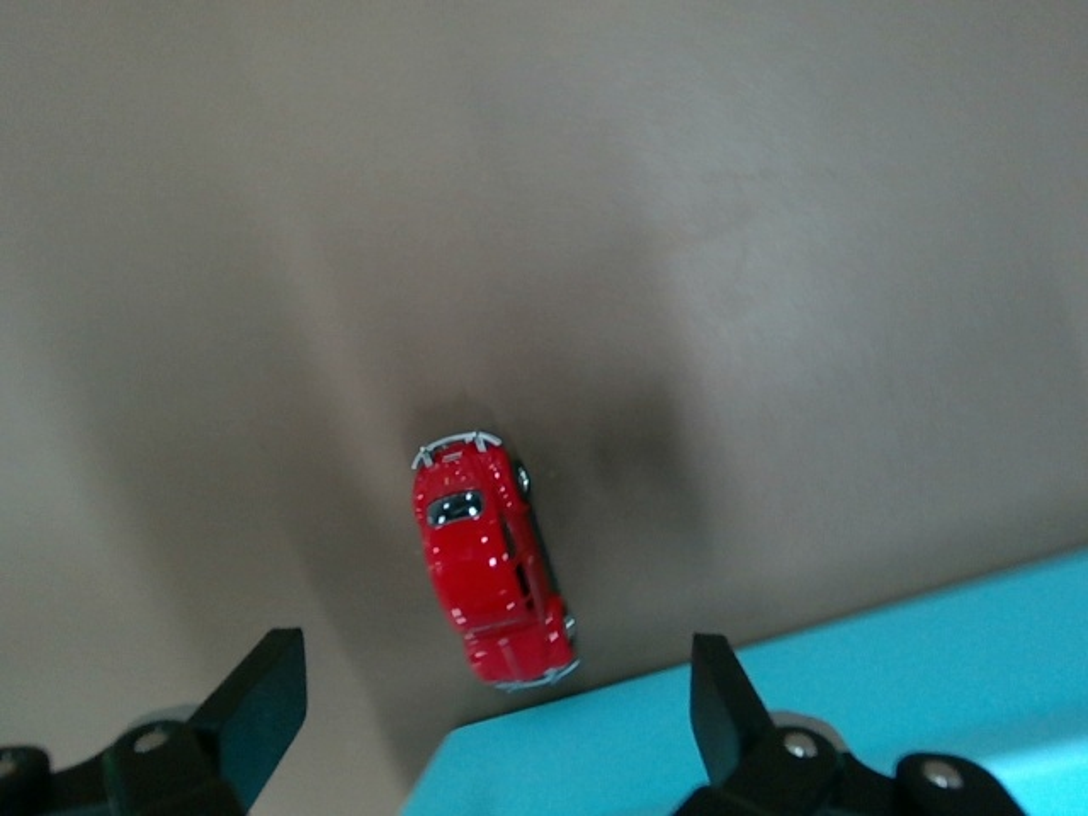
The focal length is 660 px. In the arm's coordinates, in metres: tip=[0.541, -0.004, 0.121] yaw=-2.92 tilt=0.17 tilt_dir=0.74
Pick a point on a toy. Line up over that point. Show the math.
Toy: at (488, 568)
Spot straight below the gripper: (560, 495)
Gap right in the image ~ -0.022 m
Gap up in the image ~ -0.015 m
Image right, in the arm's axes = (cos(yaw), sin(yaw)) = (cos(-2.92), sin(-2.92)) = (-0.976, -0.220)
Image up, in the arm's axes = (-sin(yaw), cos(yaw)) = (0.220, -0.976)
Move = gap right * image right + gap up * image up = -0.022 * (-0.976, -0.220) + (-0.015) * (0.220, -0.976) = (0.018, 0.019) m
New position = tip + move = (0.541, -0.004) + (0.018, 0.019) = (0.559, 0.015) m
Length of the move = sqrt(0.018**2 + 0.019**2) = 0.026 m
Lined up before the move (within 0.02 m)? 0.026 >= 0.02, so no
